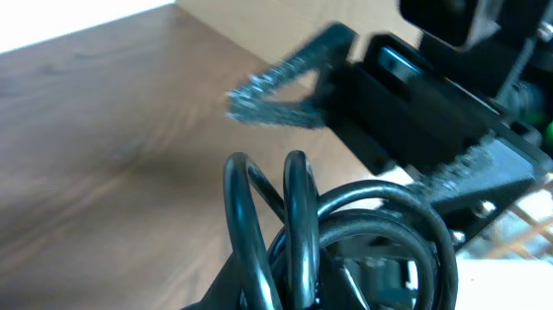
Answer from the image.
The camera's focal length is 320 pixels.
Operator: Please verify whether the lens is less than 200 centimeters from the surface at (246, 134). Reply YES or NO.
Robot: YES.
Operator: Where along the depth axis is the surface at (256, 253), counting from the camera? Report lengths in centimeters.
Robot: 6.7
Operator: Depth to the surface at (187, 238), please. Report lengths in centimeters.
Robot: 50.4
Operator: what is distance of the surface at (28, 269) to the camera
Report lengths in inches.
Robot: 15.8
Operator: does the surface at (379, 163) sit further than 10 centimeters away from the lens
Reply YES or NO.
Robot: YES.
